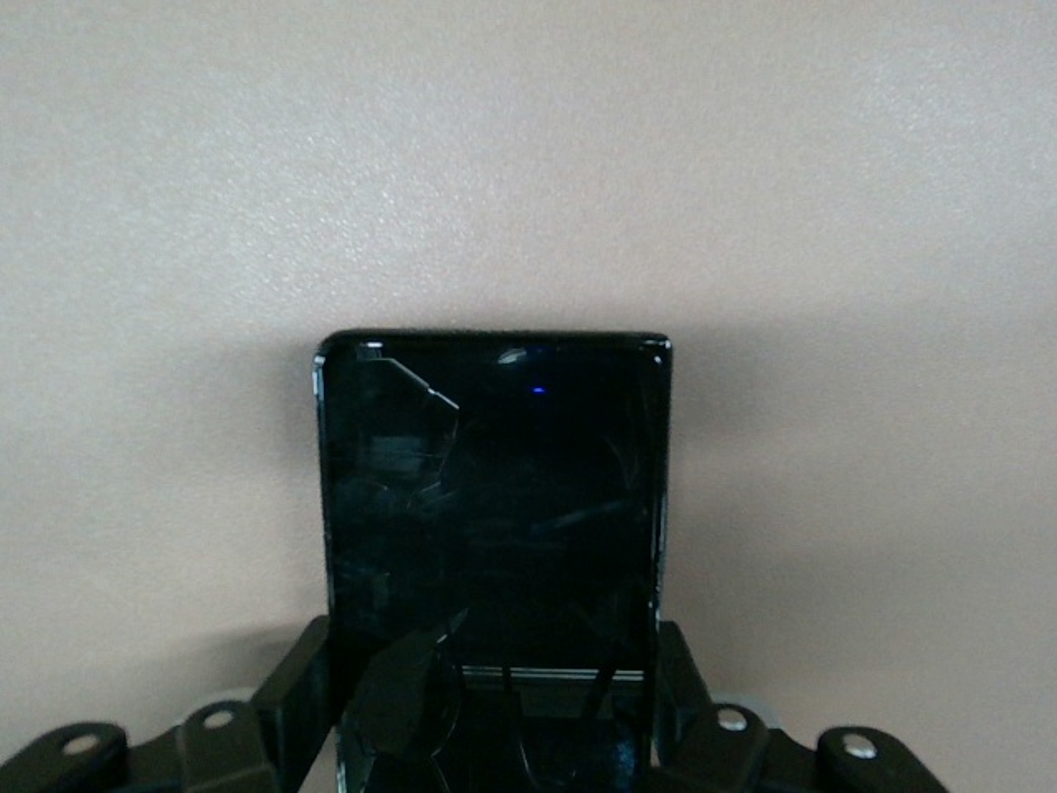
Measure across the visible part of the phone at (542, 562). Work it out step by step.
True size: about 6.8 cm
Endpoints: (327, 561), (660, 564)
Size in the image = sqrt((660 - 327)^2 + (564 - 561)^2) = 333 px
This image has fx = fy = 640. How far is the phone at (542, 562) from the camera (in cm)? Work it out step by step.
Depth = focal length * true size / size in the image = 640 * 6.8 / 333 = 13.1 cm
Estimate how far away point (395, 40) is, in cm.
12.7
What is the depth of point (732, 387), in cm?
14.6
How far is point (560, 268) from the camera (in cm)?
13.8
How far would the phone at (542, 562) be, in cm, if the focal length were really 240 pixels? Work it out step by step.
Depth = focal length * true size / size in the image = 240 * 6.8 / 333 = 4.9 cm
